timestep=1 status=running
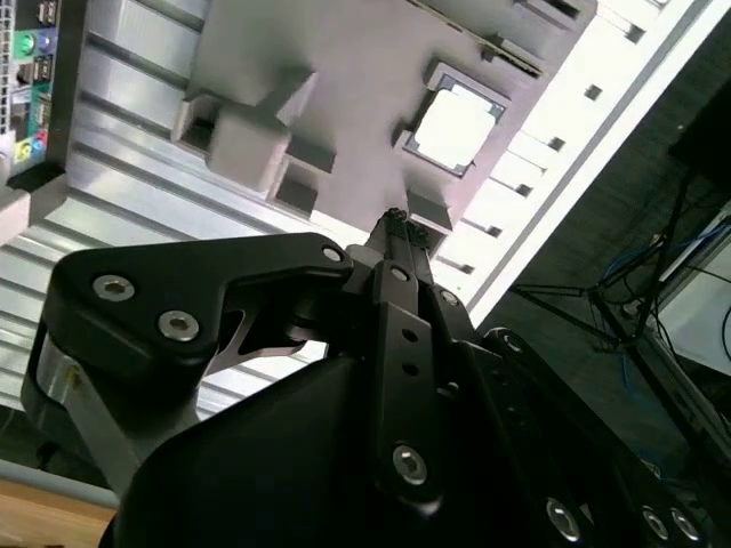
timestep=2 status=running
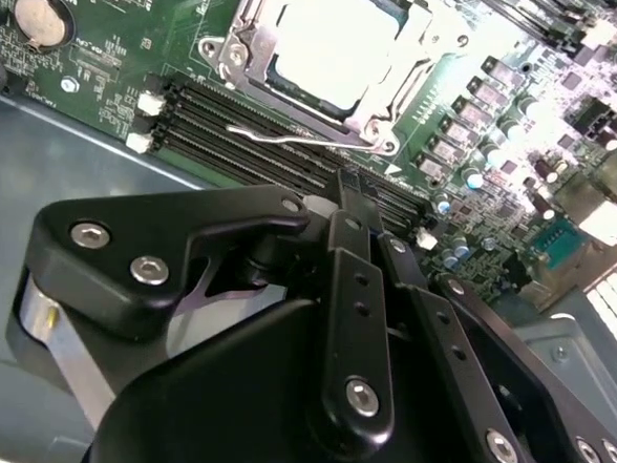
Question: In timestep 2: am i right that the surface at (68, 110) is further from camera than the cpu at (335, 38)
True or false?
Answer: true

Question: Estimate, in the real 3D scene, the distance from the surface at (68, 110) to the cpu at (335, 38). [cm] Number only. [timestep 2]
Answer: 13.3

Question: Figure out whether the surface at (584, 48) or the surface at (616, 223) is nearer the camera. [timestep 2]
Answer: surface at (584, 48)

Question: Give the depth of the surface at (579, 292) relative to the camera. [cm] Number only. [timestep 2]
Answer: 20.5

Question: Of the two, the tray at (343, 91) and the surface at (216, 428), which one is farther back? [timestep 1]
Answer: tray at (343, 91)

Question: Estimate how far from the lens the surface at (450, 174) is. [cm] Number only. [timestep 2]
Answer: 20.9

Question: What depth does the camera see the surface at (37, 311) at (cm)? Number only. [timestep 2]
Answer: 7.4

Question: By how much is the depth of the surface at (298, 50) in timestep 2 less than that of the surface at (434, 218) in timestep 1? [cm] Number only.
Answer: 14.8

